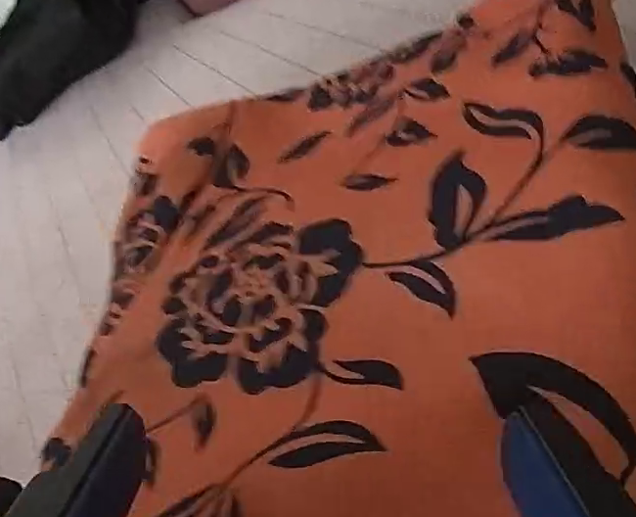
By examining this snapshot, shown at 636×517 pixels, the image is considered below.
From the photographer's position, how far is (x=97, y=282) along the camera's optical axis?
0.328 m

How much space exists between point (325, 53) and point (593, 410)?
0.279 m

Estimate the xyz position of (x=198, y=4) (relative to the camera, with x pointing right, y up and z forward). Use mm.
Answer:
(-109, 230, 506)

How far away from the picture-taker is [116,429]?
4.05 inches

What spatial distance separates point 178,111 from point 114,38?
215 millimetres

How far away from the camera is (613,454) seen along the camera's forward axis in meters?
0.112

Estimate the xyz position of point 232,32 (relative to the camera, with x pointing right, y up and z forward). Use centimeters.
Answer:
(-6.3, 16.6, 42.0)

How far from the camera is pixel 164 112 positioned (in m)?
0.396

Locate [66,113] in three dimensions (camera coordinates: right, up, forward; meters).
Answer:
(-0.228, 0.131, 0.503)

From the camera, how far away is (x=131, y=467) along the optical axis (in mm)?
104

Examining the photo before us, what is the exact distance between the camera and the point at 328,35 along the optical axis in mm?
352

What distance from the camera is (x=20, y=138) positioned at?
1.748 feet

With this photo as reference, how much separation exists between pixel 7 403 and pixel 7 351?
42mm

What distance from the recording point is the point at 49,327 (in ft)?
1.077

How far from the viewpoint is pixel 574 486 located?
0.085m

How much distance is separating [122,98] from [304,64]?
7.17 inches

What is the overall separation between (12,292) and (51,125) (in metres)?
0.197

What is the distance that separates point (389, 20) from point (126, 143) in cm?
19.8
